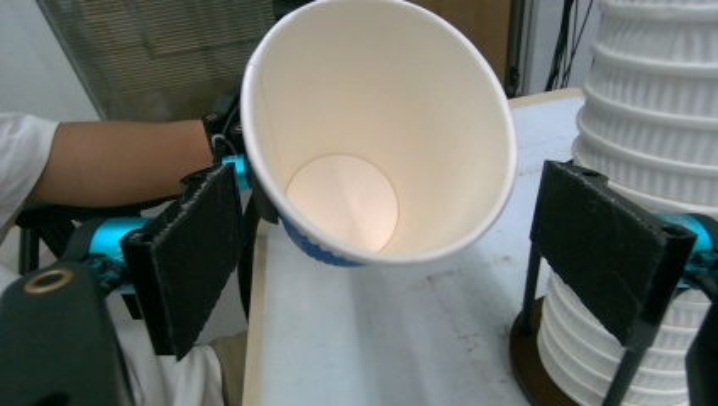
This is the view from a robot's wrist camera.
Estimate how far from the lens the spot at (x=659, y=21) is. 10.9 centimeters
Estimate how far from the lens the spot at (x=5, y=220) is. 34.9 centimeters
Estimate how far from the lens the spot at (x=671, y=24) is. 10.6 centimeters
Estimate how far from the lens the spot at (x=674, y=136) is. 11.5 centimeters
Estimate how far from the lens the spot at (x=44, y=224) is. 41.0 centimeters
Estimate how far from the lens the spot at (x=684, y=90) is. 10.8 centimeters
